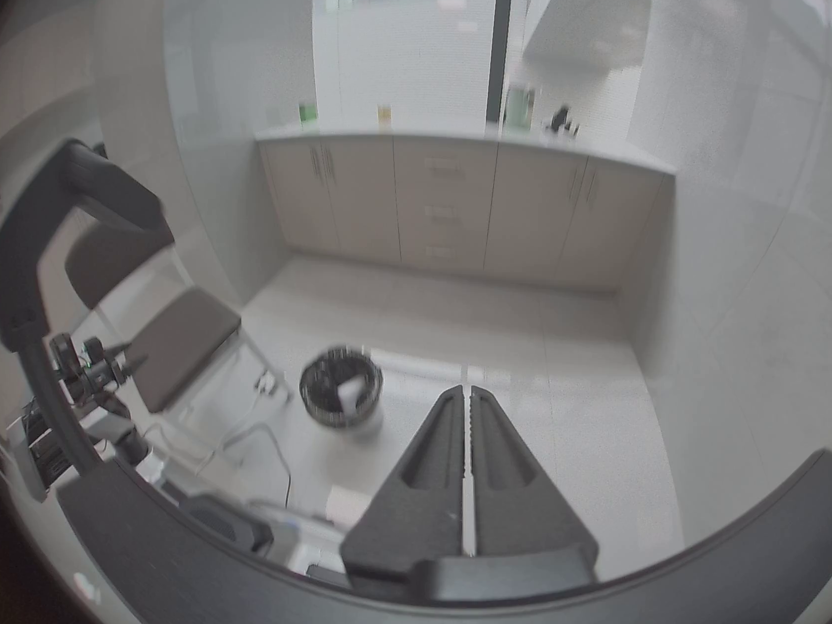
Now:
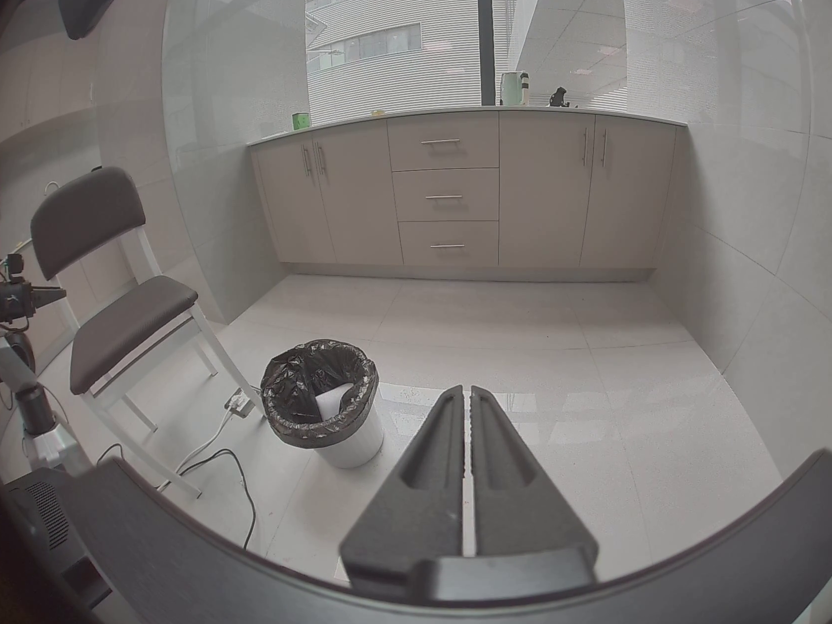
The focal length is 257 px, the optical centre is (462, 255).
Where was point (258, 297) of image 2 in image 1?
[269, 279]
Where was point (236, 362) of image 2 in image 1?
[260, 347]
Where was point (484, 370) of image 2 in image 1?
[462, 366]
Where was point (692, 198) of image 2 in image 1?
[662, 243]
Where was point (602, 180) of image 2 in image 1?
[585, 213]
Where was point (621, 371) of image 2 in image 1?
[566, 378]
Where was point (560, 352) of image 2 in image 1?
[521, 355]
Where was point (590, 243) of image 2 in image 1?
[565, 263]
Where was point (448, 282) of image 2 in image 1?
[439, 277]
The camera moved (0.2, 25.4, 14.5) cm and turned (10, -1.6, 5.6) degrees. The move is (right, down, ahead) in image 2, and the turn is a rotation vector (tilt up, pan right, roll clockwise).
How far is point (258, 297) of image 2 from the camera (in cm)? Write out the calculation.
Same point in image 1: (269, 279)
Lens distortion: too large to triangulate
Depth by eye ≈ 114.5 cm
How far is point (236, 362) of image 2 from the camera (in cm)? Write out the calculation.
Same point in image 1: (260, 347)
Lens distortion: too large to triangulate
Depth by eye ≈ 75.9 cm
